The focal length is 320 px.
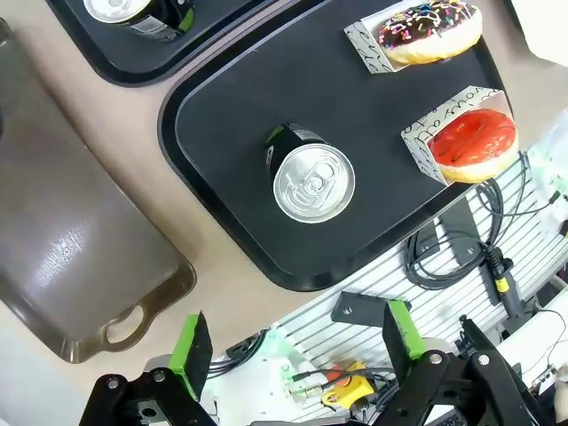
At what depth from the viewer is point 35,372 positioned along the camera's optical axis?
40.9cm

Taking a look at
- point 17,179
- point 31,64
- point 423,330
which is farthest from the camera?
point 423,330

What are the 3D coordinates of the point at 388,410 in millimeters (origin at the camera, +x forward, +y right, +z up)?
(70, 27, -50)

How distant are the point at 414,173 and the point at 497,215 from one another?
0.34 m

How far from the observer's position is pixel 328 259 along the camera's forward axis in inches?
13.92

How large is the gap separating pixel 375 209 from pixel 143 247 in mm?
255

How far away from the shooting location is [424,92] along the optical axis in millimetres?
289

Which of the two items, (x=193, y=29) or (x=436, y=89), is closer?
(x=193, y=29)

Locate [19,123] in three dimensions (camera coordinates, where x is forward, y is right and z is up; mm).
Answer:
(254, -289, 102)

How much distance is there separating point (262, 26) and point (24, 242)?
37.1 cm

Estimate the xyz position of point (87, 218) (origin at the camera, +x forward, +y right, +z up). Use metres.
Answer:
(0.307, -0.215, -0.002)

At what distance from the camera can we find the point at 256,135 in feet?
0.96

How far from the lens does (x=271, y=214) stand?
0.33 m

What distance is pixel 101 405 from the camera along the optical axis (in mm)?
79

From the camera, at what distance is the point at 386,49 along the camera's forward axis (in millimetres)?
217

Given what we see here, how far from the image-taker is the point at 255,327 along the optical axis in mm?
386

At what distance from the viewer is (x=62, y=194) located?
29.3 cm

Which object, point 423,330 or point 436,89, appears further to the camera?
point 423,330

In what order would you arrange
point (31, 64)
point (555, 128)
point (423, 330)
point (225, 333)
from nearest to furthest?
point (31, 64) < point (225, 333) < point (555, 128) < point (423, 330)

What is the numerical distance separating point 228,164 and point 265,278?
135 mm

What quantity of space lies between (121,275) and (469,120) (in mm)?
401

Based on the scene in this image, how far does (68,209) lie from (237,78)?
0.23 meters

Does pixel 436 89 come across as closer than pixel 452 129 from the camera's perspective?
No
